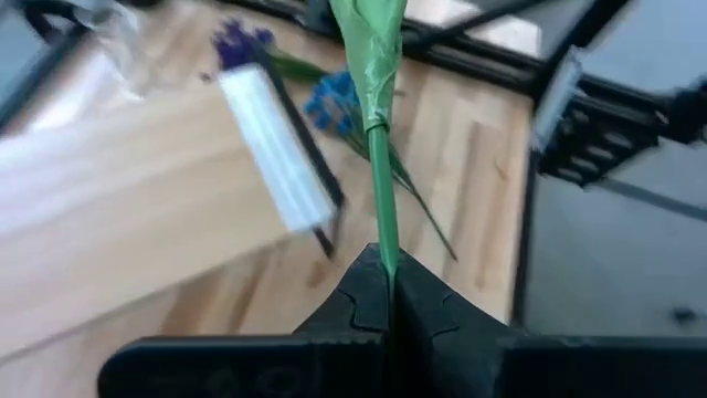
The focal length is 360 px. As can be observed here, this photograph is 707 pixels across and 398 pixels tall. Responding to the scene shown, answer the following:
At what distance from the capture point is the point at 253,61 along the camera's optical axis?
21.54 inches

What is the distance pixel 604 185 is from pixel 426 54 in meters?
1.40

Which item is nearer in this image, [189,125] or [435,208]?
[189,125]

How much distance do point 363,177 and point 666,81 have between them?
7.160ft

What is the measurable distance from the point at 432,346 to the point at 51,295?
13.30 inches

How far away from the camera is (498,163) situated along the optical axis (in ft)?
1.81

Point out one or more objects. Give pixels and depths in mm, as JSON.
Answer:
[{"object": "folded green leaf", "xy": [370, 44], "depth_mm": 100}, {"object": "thin green stem", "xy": [386, 249], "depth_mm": 94}]

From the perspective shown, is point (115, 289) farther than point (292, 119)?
No

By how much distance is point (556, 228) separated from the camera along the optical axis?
1.46 m

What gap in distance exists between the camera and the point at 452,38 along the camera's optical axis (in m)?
0.56

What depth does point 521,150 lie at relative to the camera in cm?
56.6

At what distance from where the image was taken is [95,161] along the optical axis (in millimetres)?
327

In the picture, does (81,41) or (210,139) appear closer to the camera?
(210,139)

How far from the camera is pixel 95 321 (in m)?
0.28

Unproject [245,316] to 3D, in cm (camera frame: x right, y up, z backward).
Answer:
(-13.1, -13.7, -42.6)

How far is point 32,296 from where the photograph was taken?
0.909 ft

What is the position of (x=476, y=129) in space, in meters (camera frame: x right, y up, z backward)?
(0.194, 0.116, -0.573)

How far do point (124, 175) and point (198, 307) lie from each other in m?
0.18
